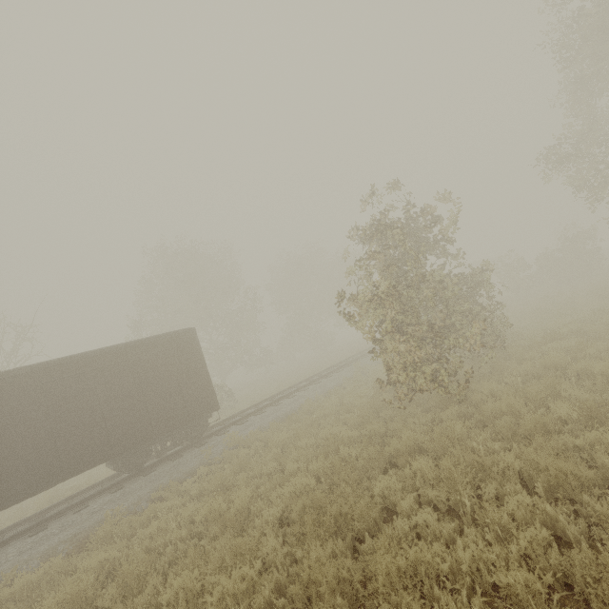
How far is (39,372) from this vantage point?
962 centimetres

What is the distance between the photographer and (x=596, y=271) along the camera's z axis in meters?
26.5

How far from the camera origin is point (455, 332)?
1044 cm

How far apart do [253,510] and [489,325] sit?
10.4 metres

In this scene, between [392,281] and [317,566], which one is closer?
[317,566]

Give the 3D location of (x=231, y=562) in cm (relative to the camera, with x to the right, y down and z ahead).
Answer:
(-120, 426, 502)

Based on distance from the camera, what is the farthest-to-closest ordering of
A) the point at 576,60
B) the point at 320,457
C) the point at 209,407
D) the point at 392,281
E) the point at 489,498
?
1. the point at 576,60
2. the point at 209,407
3. the point at 392,281
4. the point at 320,457
5. the point at 489,498

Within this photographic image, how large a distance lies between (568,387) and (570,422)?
5.57 feet

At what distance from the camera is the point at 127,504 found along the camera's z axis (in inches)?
369

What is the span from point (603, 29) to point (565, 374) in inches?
572

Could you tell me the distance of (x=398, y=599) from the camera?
3.54 m

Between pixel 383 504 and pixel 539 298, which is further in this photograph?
pixel 539 298

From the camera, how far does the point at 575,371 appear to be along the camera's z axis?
759cm

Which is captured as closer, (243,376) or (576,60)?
(576,60)

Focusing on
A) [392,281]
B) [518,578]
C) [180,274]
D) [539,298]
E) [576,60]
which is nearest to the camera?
[518,578]

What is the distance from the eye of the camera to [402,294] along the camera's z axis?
28.7ft

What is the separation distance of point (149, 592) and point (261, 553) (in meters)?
2.07

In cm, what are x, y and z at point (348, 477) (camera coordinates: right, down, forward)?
(97, 379, 668)

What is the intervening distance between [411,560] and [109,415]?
34.2ft

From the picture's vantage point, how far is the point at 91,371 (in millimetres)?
10469

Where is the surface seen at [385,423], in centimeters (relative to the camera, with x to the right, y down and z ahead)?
(242, 355, 905)

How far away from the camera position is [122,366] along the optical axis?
11109 mm

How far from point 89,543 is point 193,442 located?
5066 millimetres
